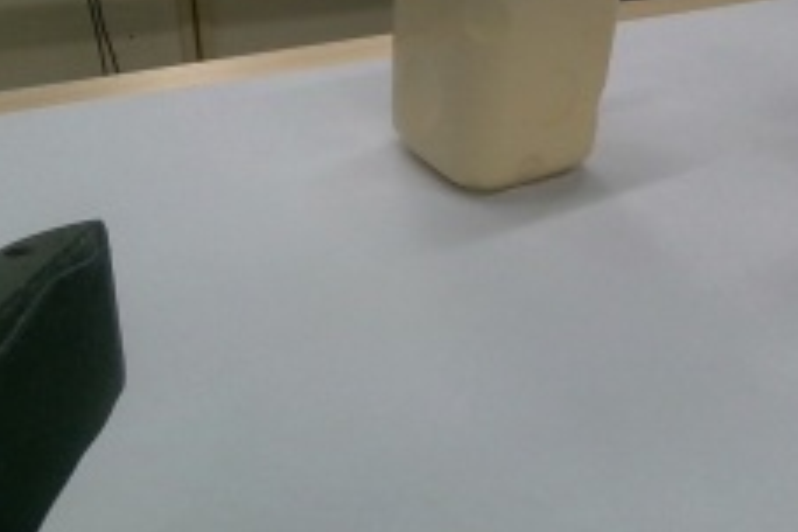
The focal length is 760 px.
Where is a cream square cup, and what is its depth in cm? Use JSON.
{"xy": [505, 15], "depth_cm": 30.0}
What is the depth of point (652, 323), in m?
0.272
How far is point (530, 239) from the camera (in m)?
0.316
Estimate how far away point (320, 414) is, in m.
0.231
